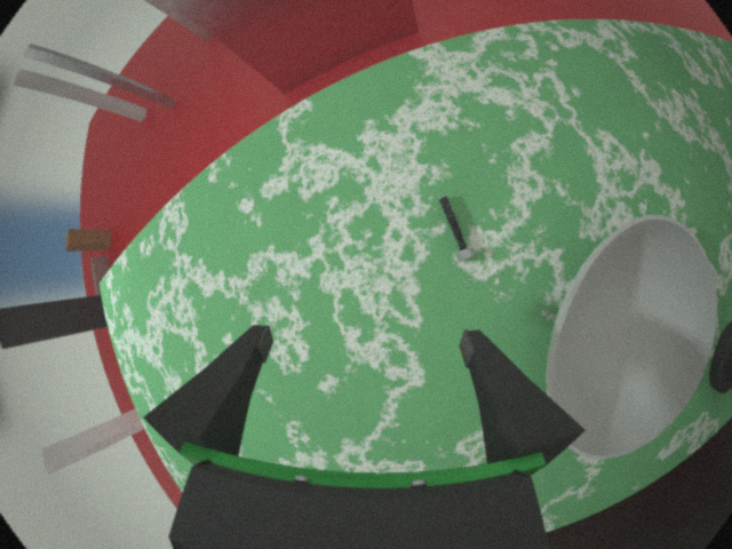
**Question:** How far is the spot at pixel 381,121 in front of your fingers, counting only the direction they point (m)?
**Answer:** About 0.148 m.

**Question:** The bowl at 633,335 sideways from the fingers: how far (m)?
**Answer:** Right by 0.236 m.

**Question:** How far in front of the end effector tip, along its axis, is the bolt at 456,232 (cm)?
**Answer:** About 8.2 cm.

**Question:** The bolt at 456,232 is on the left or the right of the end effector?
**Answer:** Right.

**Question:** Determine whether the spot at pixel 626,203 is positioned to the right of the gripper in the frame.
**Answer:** Yes.

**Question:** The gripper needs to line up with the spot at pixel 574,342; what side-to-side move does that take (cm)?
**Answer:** Right by 16.9 cm.

